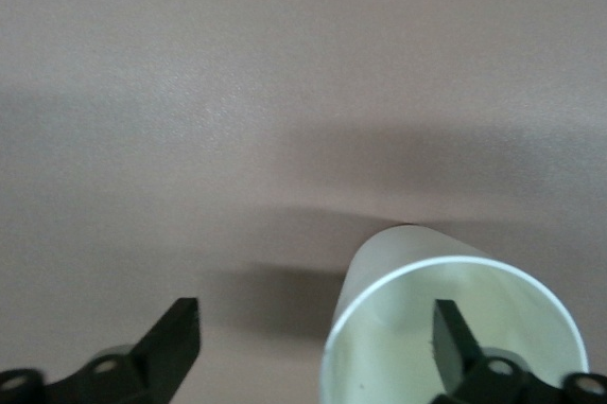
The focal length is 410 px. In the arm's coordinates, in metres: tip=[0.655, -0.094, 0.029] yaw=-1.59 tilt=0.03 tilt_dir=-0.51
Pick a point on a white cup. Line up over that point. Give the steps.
White cup: at (379, 370)
Spot straight below the gripper: (319, 291)
Error right in the picture: about 0.025 m
Error up in the picture: about -0.023 m
Picture right, in the arm's axes = (cos(yaw), sin(yaw)) = (cos(-1.59), sin(-1.59)) = (-0.019, -1.000)
Picture up, in the arm's axes = (-sin(yaw), cos(yaw)) = (1.000, -0.019)
Move = error right * picture right + error up * picture up = 0.025 * (-0.019, -1.000) + (-0.023) * (1.000, -0.019) = (-0.023, -0.025) m
Goal = tip + move = (0.655, -0.094) + (-0.023, -0.025) = (0.632, -0.119) m
Distance to move = sqrt((-0.023)^2 + (-0.025)^2) = 0.034 m
Already lined up (within 0.02 m)? 0.034 >= 0.02, so no
